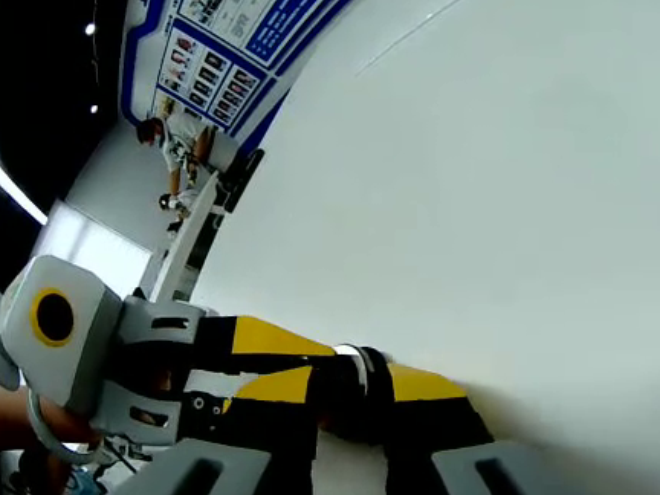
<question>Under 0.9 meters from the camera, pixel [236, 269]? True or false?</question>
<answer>true</answer>
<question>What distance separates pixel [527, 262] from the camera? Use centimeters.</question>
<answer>about 10.3 centimeters</answer>
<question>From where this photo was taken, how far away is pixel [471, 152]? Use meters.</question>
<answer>about 0.153 meters</answer>
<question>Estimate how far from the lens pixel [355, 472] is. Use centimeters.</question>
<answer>about 12.1 centimeters</answer>
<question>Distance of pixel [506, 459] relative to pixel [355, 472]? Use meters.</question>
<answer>about 0.091 meters</answer>
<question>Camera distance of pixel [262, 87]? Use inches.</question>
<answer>about 106.2 inches</answer>
